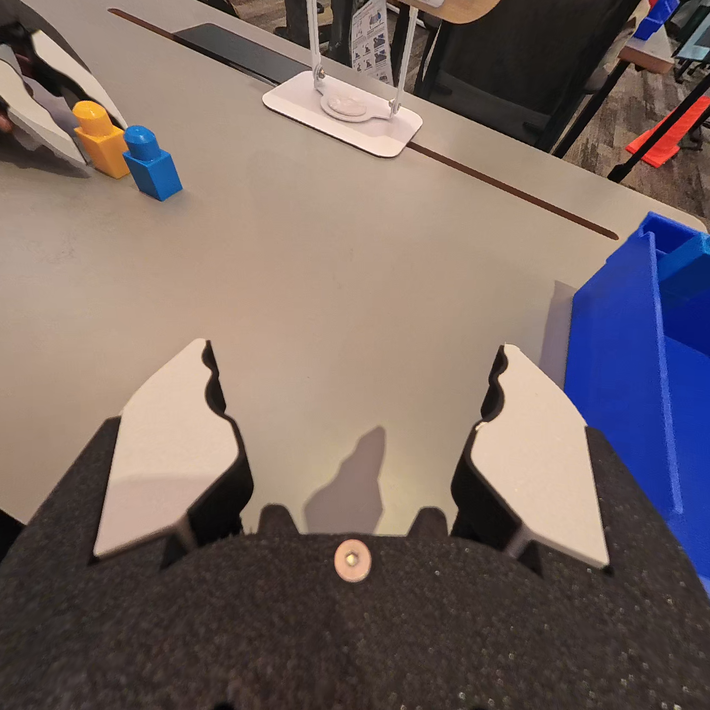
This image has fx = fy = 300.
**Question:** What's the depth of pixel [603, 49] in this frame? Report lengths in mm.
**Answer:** about 772 millimetres

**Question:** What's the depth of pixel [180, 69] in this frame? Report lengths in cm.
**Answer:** about 45.6 centimetres

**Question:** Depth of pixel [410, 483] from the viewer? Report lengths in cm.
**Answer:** about 22.7 centimetres

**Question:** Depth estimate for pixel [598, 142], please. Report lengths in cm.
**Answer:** about 242.5 centimetres

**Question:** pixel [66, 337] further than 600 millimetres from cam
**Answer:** nope

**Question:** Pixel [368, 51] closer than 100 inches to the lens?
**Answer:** yep

